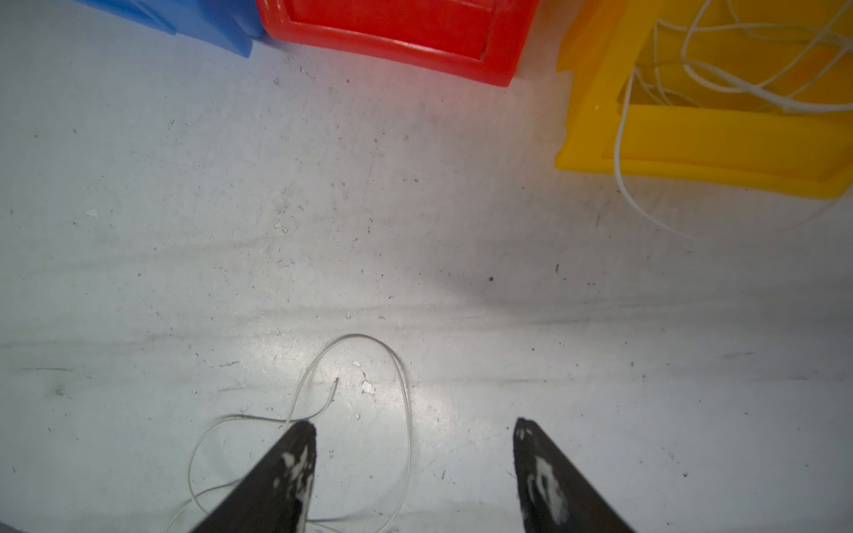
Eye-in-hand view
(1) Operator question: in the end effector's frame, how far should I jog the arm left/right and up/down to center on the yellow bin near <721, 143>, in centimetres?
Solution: right 12.7 cm and up 7.6 cm
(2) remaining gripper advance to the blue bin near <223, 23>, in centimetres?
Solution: 9.9 cm
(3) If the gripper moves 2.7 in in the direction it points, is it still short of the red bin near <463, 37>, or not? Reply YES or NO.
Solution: YES
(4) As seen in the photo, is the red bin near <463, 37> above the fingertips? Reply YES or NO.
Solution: YES
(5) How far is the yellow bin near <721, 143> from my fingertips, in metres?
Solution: 0.164 m
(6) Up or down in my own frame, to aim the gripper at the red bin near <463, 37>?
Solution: up
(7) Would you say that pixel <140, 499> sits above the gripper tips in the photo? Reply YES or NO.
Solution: NO
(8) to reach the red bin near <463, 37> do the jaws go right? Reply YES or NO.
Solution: YES
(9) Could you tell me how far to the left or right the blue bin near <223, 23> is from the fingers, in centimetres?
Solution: left 8.6 cm
